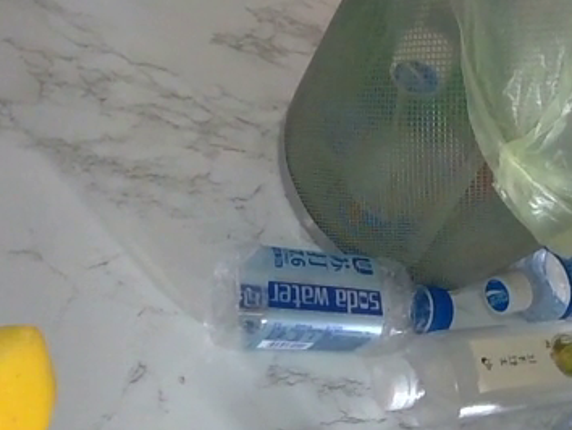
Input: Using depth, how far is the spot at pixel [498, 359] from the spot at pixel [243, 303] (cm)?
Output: 17 cm
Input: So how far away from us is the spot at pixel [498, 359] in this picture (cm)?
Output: 41 cm
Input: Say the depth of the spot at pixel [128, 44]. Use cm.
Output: 49 cm
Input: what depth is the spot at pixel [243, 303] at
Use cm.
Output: 38 cm
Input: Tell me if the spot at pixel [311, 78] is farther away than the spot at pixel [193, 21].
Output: Nope
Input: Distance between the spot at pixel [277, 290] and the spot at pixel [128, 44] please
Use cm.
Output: 24 cm
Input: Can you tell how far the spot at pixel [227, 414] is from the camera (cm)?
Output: 39 cm
